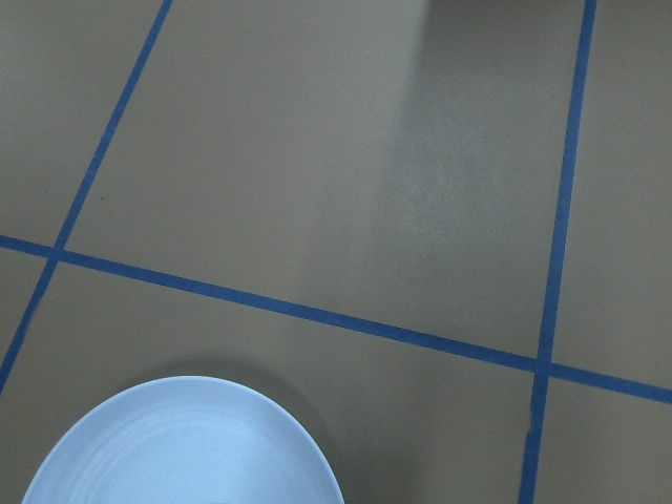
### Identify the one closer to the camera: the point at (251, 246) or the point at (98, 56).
Going with the point at (251, 246).

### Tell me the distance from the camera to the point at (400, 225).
I'd say 39.1 centimeters.

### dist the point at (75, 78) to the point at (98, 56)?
3.1 centimeters or so.

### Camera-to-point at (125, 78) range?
45.8 centimeters, roughly.

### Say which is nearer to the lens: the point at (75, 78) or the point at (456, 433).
The point at (456, 433) is the nearer one.

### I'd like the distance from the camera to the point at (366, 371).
That's 36.1 centimeters.

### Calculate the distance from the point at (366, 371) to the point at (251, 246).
Roughly 13.6 centimeters in a straight line.

